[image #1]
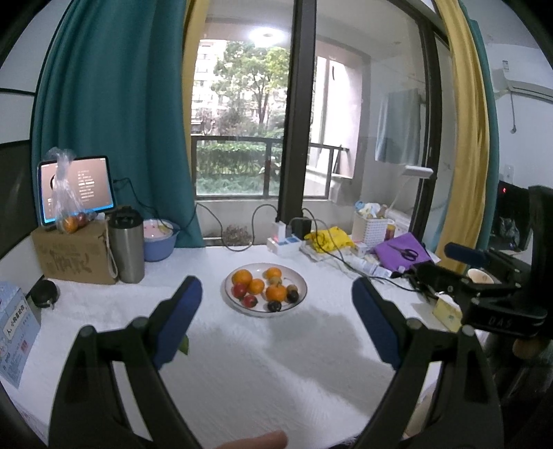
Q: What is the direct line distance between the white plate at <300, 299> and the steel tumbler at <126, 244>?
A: 0.386 m
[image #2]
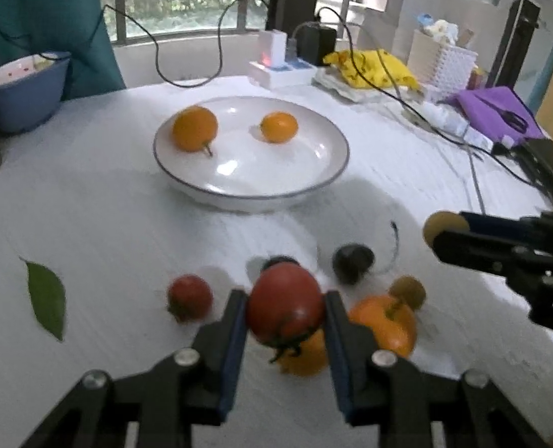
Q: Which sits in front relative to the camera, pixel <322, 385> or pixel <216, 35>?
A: Pixel <322, 385>
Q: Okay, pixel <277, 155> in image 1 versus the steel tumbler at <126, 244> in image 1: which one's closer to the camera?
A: The steel tumbler at <126, 244> in image 1
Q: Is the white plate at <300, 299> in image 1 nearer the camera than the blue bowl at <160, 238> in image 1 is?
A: Yes
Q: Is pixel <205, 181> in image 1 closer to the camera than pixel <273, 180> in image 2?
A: No
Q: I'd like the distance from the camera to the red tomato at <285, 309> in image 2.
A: 0.104 m
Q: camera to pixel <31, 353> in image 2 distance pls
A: 0.133 m
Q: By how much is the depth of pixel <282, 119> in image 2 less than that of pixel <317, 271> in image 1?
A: 0.266 m
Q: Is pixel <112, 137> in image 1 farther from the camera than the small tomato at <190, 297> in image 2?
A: Yes
